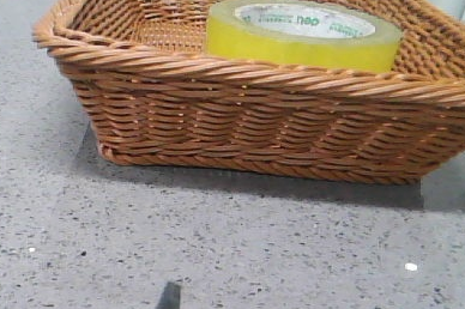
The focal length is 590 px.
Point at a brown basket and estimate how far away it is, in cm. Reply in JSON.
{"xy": [167, 104], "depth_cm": 27.1}
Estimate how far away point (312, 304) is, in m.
0.223
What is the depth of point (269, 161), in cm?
30.1
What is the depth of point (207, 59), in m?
0.254
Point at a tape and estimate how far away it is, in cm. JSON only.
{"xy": [289, 22], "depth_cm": 38.0}
